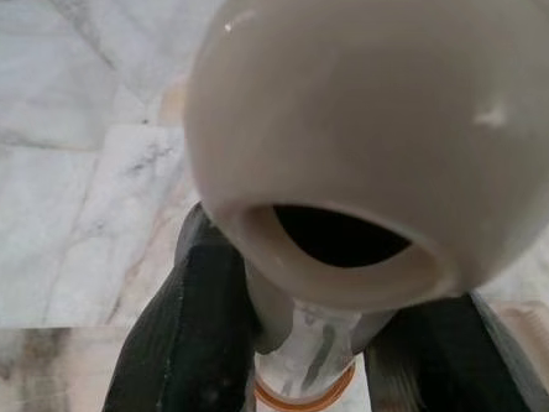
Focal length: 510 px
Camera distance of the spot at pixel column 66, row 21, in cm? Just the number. 110.9
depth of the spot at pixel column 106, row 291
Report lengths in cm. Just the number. 82.7
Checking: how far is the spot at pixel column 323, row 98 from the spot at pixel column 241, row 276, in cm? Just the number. 2.6
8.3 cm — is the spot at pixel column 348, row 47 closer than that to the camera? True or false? true
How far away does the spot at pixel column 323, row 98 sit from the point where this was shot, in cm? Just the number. 6.2
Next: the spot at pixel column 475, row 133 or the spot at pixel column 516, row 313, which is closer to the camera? spot at pixel column 475, row 133
